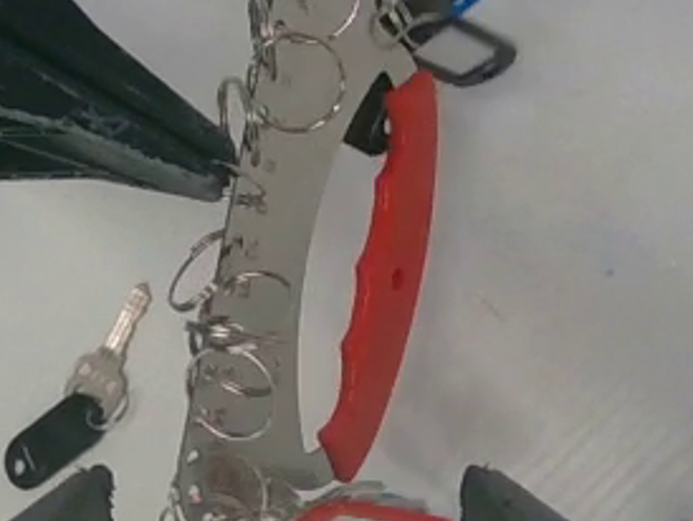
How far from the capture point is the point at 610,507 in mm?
292

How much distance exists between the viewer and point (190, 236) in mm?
364

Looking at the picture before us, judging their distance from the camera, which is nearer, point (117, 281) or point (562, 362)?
point (562, 362)

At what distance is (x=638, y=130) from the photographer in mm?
320

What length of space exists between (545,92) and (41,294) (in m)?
0.201

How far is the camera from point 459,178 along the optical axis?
335 mm

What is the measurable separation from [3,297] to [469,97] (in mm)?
195

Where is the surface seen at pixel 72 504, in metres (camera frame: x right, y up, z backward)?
(-0.037, -0.033, -0.128)

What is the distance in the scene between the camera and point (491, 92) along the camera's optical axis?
34.0cm

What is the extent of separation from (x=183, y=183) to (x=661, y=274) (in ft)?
0.533

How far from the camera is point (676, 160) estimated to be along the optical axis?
31.4 centimetres

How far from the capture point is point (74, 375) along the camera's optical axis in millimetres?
364

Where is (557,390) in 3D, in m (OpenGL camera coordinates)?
(0.065, -0.041, -0.306)

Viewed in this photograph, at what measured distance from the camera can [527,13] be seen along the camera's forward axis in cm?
34.3

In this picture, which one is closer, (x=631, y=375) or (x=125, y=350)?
(x=631, y=375)

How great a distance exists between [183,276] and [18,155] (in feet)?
0.483

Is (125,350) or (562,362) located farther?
(125,350)

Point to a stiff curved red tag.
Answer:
(380, 266)

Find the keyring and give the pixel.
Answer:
(287, 241)
